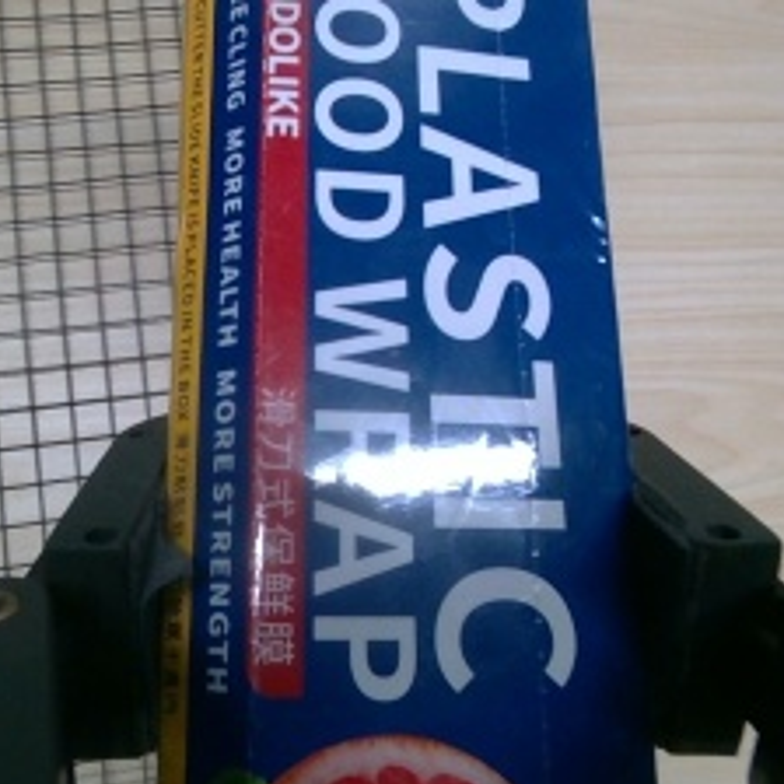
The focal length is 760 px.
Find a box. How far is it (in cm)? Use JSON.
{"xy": [404, 698], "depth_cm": 7.4}
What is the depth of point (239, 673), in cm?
7.3
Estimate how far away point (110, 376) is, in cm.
26.4
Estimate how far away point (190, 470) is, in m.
0.081
